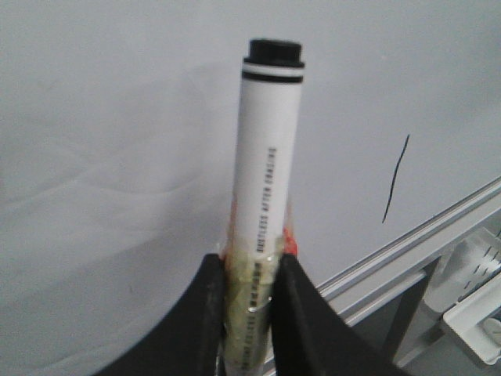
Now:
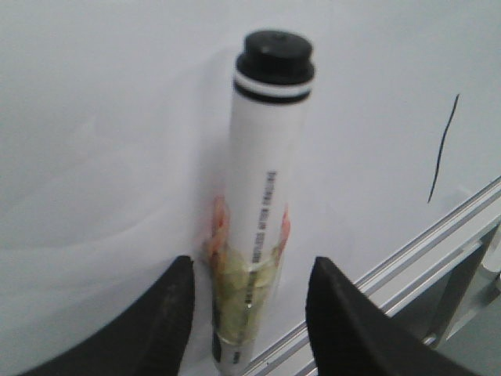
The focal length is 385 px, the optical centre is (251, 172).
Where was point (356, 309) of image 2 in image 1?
on the gripper
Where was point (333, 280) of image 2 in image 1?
on the gripper
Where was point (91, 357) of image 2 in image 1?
on the gripper
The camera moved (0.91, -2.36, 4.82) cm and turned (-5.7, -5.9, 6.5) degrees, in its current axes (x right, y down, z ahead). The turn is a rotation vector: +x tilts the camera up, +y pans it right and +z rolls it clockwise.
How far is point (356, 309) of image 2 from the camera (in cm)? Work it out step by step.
In image 1: it moves with the camera, so can't triangulate
Depth by eye ≈ 8.4 cm
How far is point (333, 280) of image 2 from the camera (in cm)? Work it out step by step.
In image 1: it moves with the camera, so can't triangulate
Depth by eye ≈ 9.6 cm
